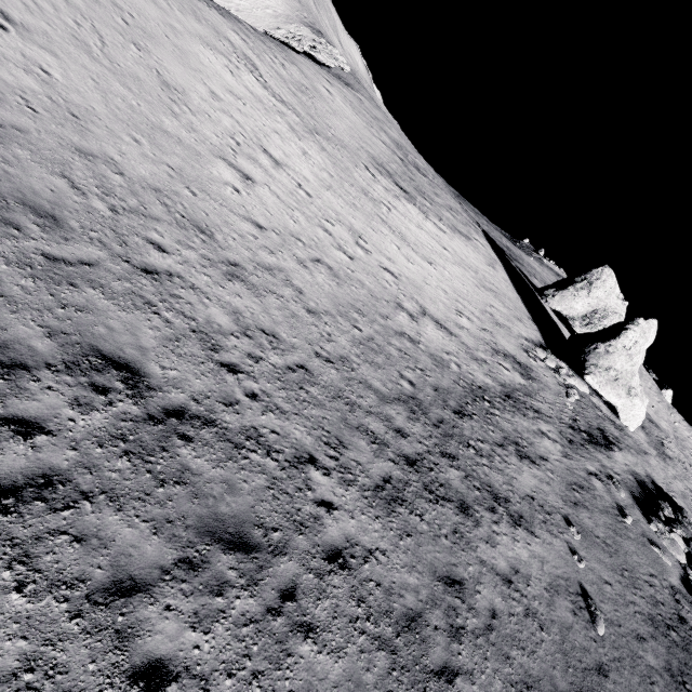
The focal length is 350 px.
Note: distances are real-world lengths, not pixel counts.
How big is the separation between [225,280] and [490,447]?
38.6 feet

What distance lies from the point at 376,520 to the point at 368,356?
5.92 m

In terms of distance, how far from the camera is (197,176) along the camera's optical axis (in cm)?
1252

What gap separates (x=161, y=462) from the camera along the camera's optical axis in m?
6.48

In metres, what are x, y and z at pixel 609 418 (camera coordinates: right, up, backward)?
(17.80, -4.93, -23.39)

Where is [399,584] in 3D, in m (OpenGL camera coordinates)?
(1.24, -5.52, -8.01)

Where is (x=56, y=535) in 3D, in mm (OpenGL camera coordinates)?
(-4137, -2714, -4949)

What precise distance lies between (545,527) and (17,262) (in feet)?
55.9

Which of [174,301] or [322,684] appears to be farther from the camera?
[174,301]

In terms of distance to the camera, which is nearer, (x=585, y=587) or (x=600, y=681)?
(x=600, y=681)

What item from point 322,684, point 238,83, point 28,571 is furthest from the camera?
point 238,83

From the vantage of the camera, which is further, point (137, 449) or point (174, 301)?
point (174, 301)

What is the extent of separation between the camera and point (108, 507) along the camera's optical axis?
18.2ft

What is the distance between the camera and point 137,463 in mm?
6211

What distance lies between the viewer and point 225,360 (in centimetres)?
899

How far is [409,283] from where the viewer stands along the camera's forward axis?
1886 cm

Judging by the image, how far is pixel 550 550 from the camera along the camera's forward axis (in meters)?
11.9

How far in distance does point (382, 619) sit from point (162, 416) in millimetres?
6212

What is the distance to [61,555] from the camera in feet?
15.9

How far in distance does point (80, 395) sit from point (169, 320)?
2.77 meters

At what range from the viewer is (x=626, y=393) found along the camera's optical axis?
74.4 ft

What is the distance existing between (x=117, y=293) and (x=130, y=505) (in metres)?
4.80

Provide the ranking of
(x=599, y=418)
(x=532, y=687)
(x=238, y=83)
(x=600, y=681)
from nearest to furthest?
(x=532, y=687) < (x=600, y=681) < (x=238, y=83) < (x=599, y=418)
